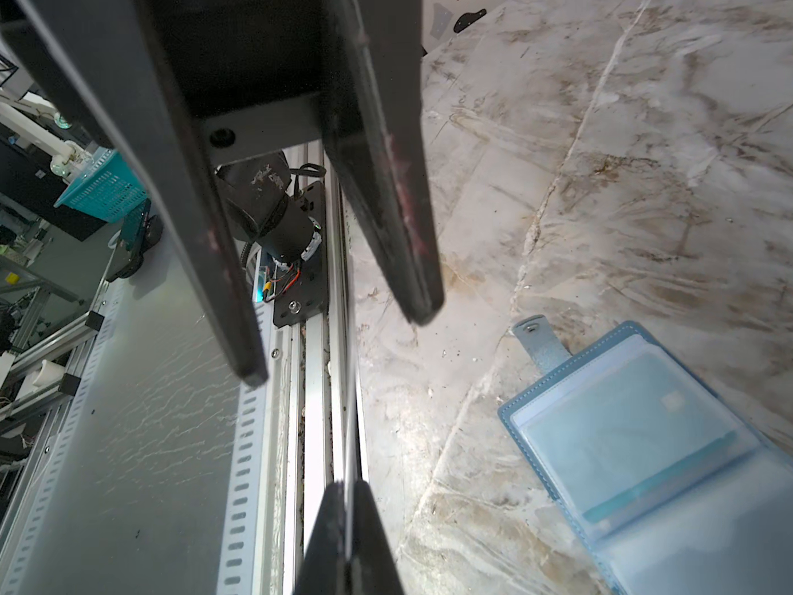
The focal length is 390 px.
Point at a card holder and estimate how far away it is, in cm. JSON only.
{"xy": [543, 418], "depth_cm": 24.4}
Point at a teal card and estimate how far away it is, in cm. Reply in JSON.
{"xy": [639, 436], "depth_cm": 21.4}
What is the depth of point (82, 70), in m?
0.06
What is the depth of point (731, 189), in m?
0.26
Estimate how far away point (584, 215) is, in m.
0.30
